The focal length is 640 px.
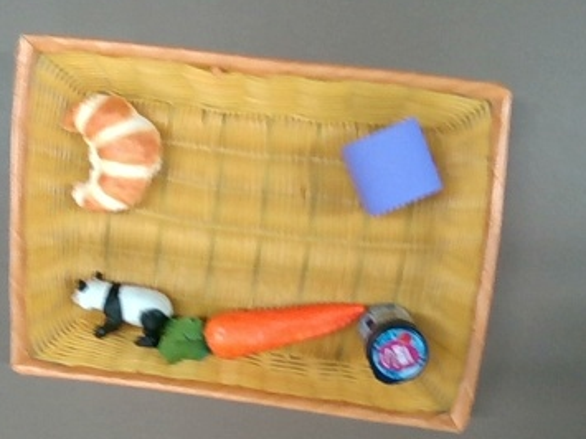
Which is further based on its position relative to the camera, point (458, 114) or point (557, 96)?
point (557, 96)

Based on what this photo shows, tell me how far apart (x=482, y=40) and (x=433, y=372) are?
0.949ft

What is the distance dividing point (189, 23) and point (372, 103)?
177 mm

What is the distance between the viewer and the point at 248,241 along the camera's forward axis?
0.582 metres

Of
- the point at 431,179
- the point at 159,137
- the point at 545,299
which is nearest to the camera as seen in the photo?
the point at 431,179

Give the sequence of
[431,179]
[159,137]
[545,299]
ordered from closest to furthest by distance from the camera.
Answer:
[431,179]
[159,137]
[545,299]

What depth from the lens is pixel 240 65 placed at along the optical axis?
0.516 metres

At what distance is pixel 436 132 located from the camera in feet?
1.862

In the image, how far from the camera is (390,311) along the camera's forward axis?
0.555m

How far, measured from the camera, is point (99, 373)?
21.02 inches

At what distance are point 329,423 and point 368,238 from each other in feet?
0.590

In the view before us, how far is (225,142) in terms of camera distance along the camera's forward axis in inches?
22.76

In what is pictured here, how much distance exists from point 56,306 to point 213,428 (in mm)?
189

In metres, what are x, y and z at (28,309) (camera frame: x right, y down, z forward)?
(-0.232, 0.079, 0.541)

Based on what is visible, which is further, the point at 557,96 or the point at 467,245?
the point at 557,96

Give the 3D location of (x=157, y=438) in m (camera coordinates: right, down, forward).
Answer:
(-0.132, 0.213, 0.599)

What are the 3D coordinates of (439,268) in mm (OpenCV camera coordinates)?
(128, 44, 571)

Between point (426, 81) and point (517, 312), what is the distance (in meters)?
0.230

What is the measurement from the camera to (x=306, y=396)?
0.539m

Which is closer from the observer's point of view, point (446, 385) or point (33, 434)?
point (446, 385)

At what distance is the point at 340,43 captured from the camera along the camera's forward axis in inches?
22.65

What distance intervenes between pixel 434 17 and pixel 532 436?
391 mm

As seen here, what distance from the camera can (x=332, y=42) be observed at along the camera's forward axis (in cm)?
57.5
